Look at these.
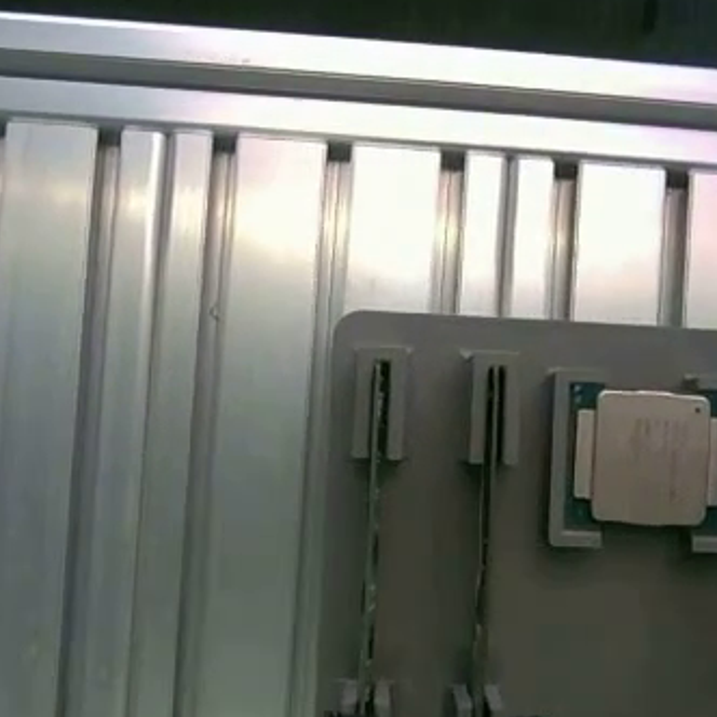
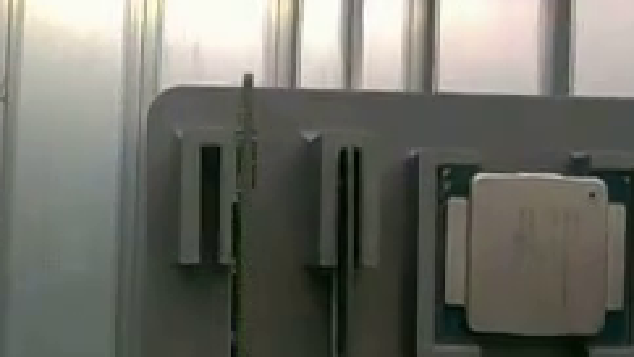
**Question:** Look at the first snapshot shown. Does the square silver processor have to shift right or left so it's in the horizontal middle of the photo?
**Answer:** Left.

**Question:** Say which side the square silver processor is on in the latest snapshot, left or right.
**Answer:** Right.

